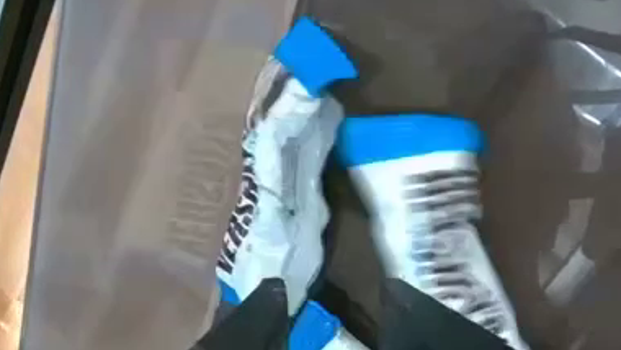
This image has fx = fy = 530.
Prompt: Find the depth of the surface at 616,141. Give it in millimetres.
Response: ~138 mm

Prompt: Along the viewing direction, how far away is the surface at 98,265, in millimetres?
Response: ~193 mm

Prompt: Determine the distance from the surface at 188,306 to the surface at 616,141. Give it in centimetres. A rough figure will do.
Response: ~14 cm

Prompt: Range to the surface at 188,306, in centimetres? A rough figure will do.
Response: ~19 cm

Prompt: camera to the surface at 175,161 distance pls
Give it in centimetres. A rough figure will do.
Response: ~18 cm

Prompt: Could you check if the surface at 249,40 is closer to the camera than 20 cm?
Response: yep

